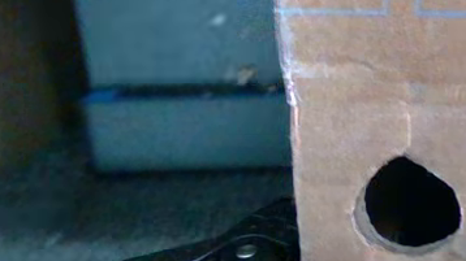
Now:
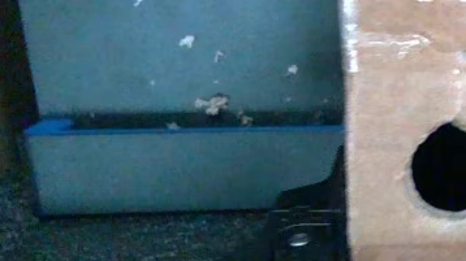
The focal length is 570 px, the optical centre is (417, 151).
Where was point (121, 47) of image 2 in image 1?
[162, 25]
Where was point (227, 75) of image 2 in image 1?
[253, 50]
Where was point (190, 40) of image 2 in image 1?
[221, 20]
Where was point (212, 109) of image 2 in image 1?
[243, 79]
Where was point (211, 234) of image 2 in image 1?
[243, 187]
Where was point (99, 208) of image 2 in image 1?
[146, 166]
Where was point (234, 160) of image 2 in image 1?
[262, 123]
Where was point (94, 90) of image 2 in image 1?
[139, 63]
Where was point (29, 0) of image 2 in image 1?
out of view
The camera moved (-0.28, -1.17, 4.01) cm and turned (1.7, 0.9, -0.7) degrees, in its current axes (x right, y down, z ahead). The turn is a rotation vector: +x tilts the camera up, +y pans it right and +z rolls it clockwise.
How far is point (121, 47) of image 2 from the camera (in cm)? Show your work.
In image 1: (162, 25)
Lens distortion: small
With the camera's turn undone = (162, 25) rotated by (-1.7, -0.9, 0.7) degrees = (154, 39)
Parallax in x = 154 − 121 = 33 px
Pixels from centre = 154 − 417 = -263 px
Depth = (focal length × move right − pixels from centre × move ahead) / parallax = (570 × (-0.28) − (-263) × 4.01) / 33 = (-159.6 − (-1054.63)) / 33 = 895.03 / 33 = 27.1 cm
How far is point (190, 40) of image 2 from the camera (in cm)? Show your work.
In image 1: (221, 20)
Lens distortion: small
With the camera's turn undone = (221, 20) rotated by (-1.7, -0.9, 0.7) degrees = (214, 35)
Parallax in x = 214 − 190 = 24 px
Pixels from centre = 214 − 417 = -203 px
Depth = (focal length × move right − pixels from centre × move ahead) / parallax = (570 × (-0.28) − (-203) × 4.01) / 24 = (-159.6 − (-814.03)) / 24 = 654.43 / 24 = 27.3 cm
